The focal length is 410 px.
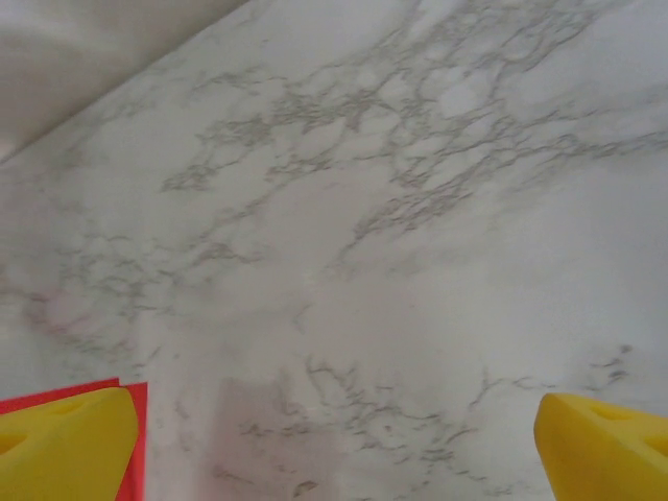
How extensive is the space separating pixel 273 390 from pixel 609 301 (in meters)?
0.170

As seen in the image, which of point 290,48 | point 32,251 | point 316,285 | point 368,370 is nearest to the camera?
point 368,370

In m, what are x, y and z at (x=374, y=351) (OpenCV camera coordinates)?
(0.021, 0.049, 0.209)

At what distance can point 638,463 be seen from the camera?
6.3 cm

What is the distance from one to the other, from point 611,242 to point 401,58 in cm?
16.6

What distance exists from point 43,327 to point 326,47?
35.1 centimetres

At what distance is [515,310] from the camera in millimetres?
181

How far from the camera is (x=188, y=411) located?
257 millimetres

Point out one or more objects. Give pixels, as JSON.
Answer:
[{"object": "paper", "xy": [141, 439]}]

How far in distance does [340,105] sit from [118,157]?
255mm

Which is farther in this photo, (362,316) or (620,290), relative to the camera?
(362,316)

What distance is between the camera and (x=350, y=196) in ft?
0.809

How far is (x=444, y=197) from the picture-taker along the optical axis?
0.708ft

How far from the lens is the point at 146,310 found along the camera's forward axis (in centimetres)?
30.9

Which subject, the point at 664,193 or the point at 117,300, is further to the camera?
the point at 117,300

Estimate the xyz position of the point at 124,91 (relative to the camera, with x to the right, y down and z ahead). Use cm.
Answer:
(-22.8, -17.7, 44.4)

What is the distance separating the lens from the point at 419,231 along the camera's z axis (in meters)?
0.217

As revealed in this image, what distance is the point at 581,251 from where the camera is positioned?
0.576ft
